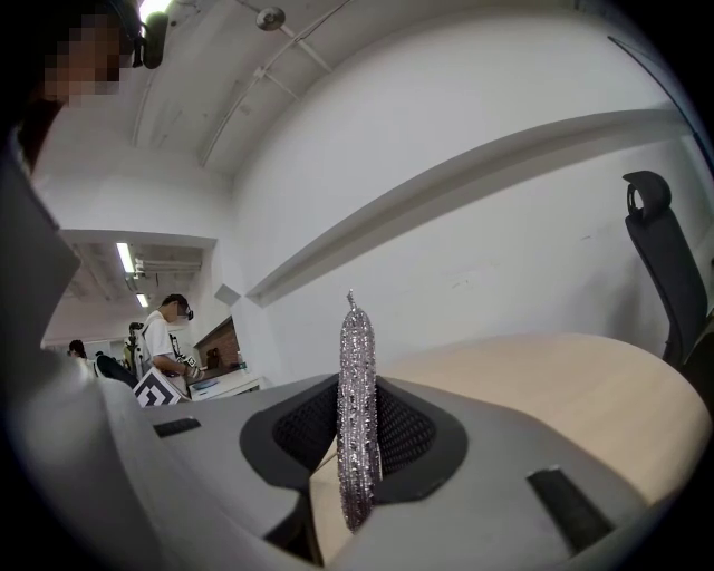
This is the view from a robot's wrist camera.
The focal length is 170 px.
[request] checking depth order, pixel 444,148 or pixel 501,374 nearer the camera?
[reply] pixel 501,374
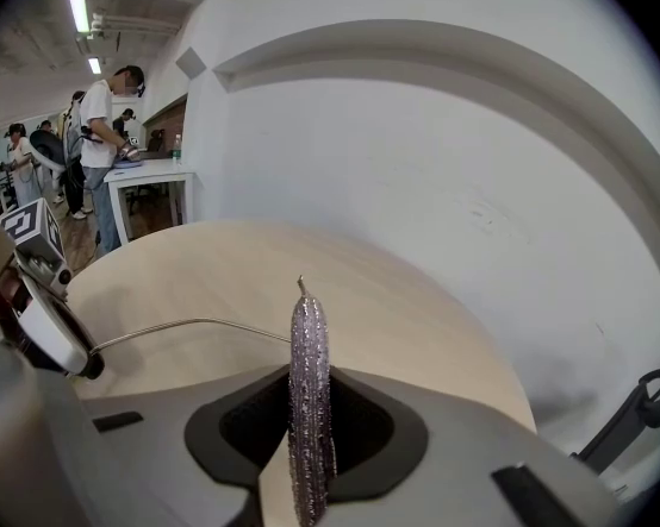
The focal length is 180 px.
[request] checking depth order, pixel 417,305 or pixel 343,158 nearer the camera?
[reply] pixel 417,305
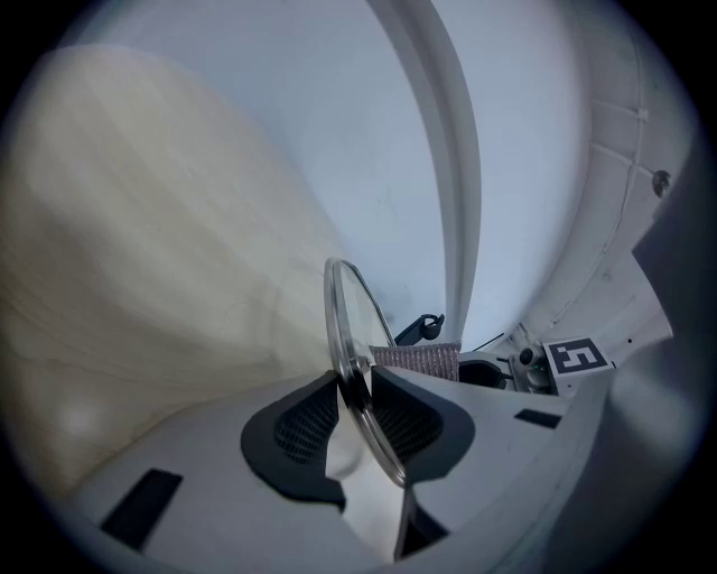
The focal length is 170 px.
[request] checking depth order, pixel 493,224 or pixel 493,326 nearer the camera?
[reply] pixel 493,224
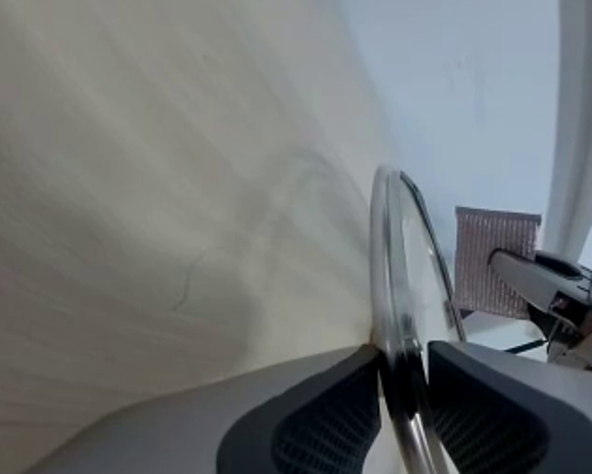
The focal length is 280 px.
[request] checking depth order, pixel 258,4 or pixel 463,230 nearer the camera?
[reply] pixel 258,4
